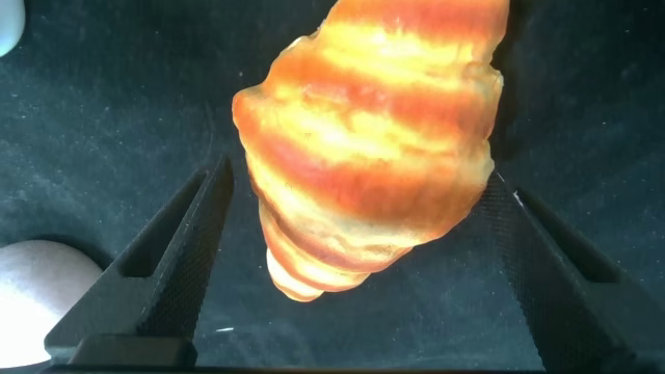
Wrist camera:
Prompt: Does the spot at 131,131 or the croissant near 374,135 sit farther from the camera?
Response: spot at 131,131

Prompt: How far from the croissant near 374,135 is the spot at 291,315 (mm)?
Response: 151

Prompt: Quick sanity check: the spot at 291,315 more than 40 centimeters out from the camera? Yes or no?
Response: no

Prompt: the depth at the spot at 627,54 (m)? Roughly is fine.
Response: 0.10

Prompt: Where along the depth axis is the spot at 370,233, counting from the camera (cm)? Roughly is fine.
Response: 9

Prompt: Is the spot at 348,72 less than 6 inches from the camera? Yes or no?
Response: yes

